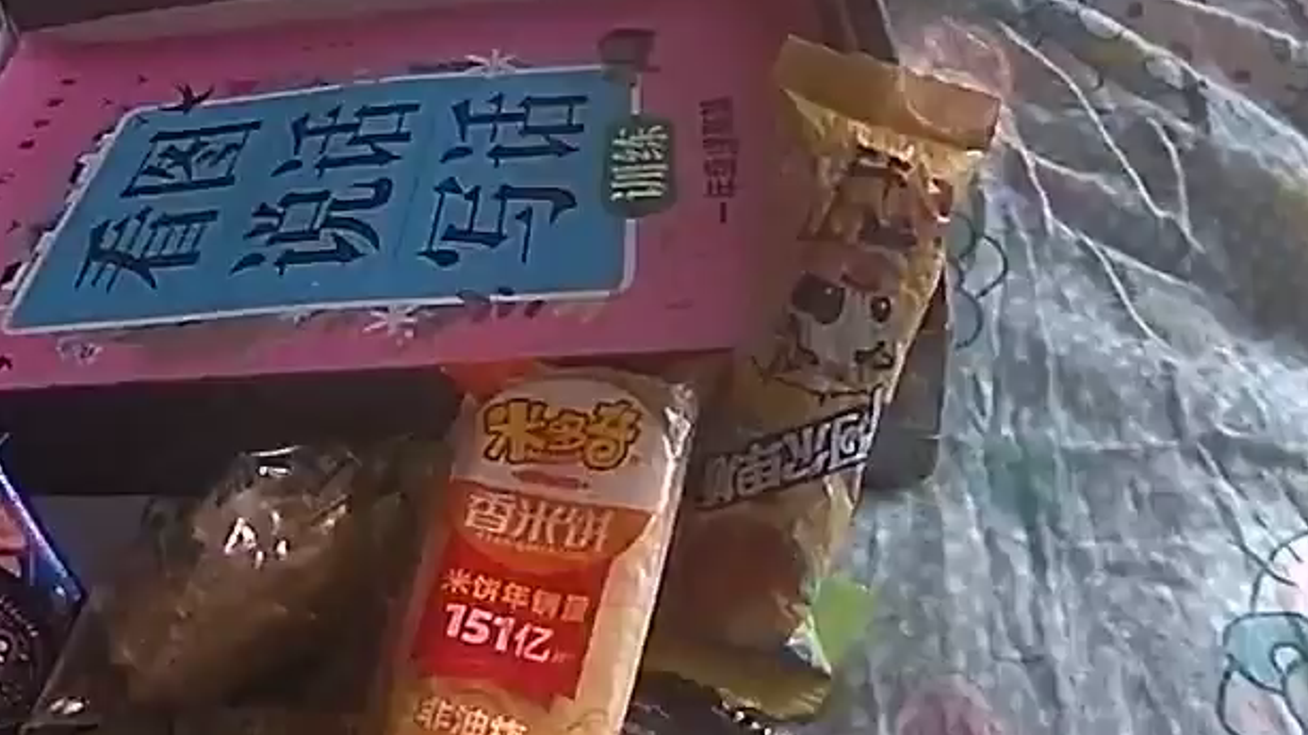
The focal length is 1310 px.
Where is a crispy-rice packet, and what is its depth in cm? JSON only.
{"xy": [893, 143], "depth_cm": 21.8}
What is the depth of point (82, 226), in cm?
35.7
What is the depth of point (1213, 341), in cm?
29.5
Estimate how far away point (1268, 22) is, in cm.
39.5
